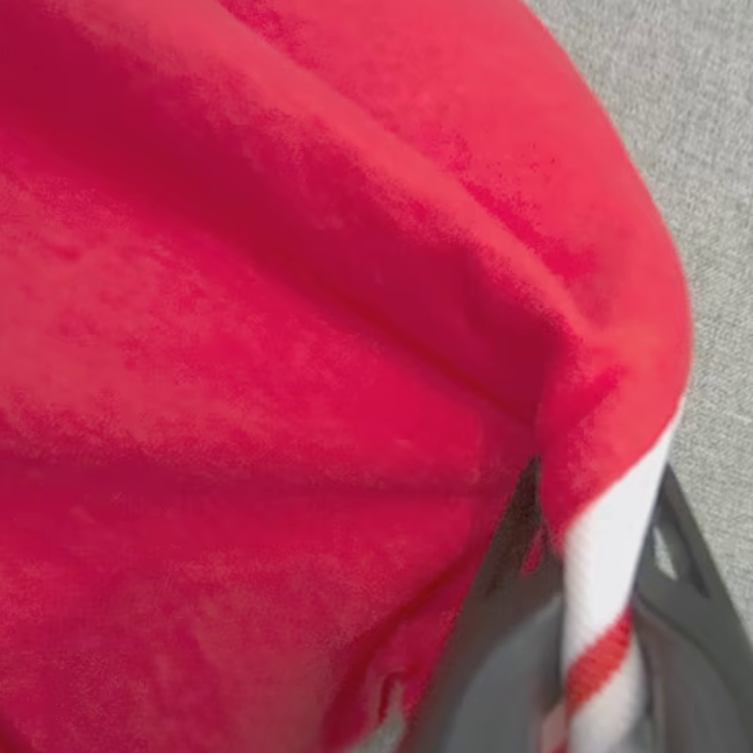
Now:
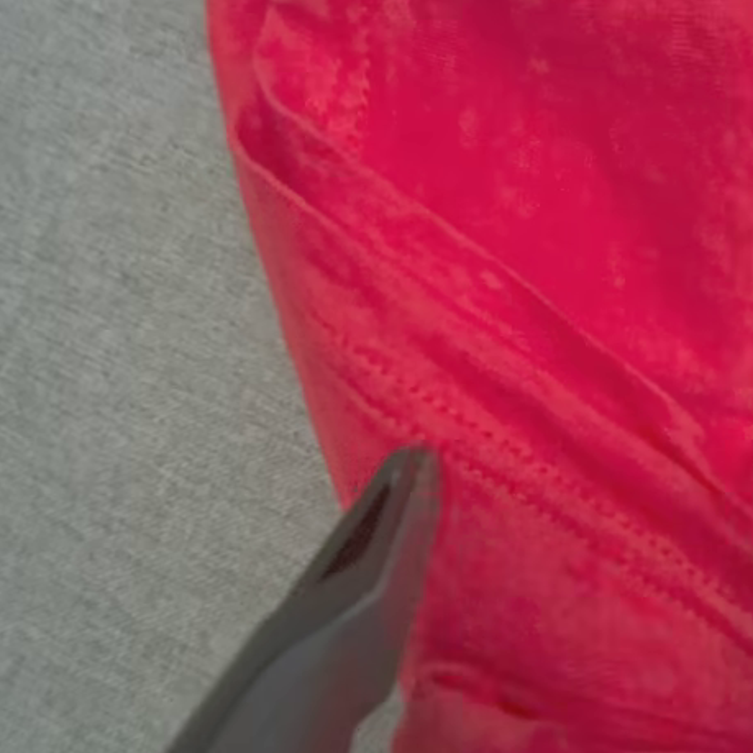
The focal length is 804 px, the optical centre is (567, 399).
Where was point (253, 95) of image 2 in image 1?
out of view
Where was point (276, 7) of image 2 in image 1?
out of view
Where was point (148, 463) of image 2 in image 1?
out of view
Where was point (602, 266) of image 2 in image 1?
out of view
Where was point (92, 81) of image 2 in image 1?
out of view
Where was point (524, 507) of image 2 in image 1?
out of view
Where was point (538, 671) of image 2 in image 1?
out of view
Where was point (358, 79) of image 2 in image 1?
out of view
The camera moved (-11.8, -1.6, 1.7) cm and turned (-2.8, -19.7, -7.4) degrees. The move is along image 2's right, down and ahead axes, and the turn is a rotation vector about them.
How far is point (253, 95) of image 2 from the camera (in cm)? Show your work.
In image 1: out of view, so can't triangulate
Estimated depth ~ 12.3 cm
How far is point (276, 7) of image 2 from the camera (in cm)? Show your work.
In image 1: out of view, so can't triangulate
Estimated depth ~ 12.2 cm
